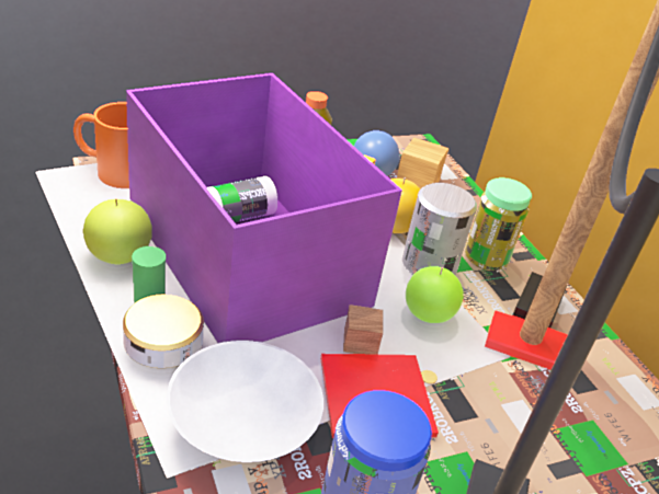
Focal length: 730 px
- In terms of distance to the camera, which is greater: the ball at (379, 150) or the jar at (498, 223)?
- That would be the ball.
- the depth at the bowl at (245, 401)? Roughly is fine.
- The camera is 29 inches from the bowl at (245, 401).
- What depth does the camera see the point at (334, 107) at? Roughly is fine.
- 110 inches.
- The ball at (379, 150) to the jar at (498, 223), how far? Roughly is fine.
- Roughly 9 inches.
